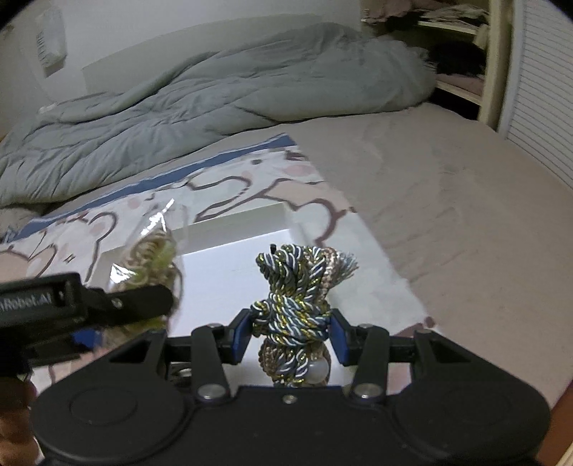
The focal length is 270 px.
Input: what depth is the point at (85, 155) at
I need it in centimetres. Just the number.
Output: 61
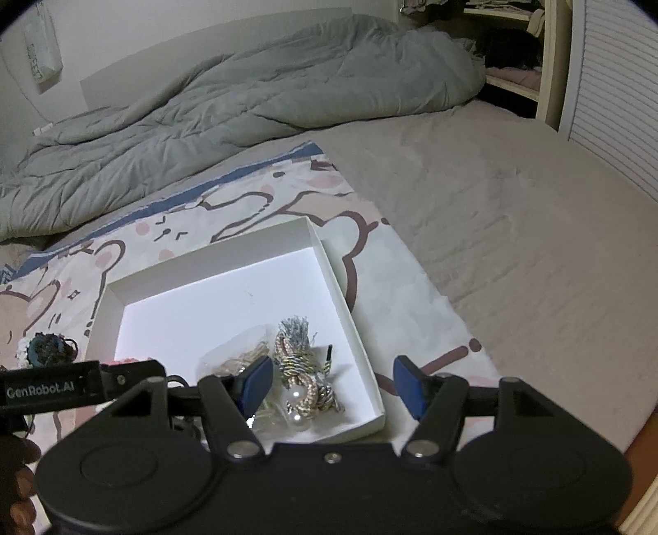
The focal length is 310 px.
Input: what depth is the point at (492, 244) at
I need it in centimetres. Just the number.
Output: 40
